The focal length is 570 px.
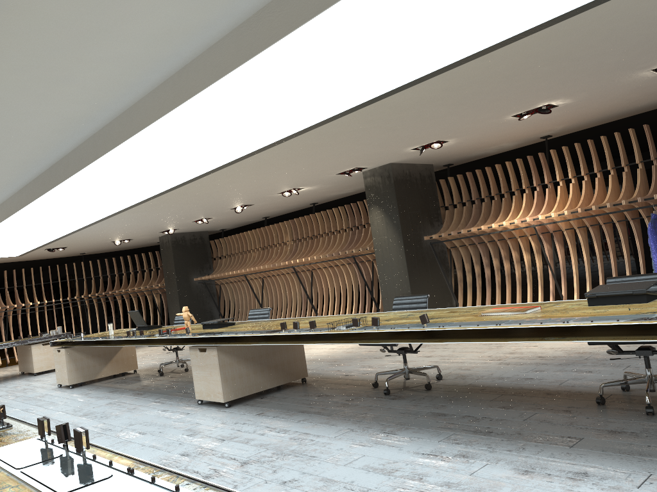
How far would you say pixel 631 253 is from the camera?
556 inches

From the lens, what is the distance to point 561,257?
844 cm

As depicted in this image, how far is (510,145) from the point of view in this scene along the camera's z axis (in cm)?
902

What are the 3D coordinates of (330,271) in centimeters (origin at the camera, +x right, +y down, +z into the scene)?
(5, 76, 1204)

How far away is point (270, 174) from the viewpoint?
27.9 feet

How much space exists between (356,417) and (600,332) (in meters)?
2.21

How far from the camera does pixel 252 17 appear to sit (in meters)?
3.34

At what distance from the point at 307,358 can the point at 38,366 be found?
6466 millimetres

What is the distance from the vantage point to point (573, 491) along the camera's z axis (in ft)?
8.96

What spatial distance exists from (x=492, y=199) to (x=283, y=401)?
12.2 meters

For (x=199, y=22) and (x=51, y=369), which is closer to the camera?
(x=199, y=22)

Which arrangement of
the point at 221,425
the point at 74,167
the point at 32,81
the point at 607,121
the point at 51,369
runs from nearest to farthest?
1. the point at 32,81
2. the point at 221,425
3. the point at 74,167
4. the point at 607,121
5. the point at 51,369

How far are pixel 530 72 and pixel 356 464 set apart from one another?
3.85m

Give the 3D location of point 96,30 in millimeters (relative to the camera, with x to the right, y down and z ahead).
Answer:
(-1321, -1174, 3240)

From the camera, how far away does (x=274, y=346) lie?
626cm

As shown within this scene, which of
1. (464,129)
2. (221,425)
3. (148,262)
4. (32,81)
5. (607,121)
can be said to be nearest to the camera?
(32,81)

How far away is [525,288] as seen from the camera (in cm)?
1531

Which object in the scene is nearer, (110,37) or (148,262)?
(110,37)

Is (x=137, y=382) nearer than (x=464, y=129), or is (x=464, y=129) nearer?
(x=464, y=129)

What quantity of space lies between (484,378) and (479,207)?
183 inches

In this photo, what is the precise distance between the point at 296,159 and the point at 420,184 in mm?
2666

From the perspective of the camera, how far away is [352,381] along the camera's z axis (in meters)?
6.16

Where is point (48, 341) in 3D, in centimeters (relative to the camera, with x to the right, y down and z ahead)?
(-595, 223, 1209)
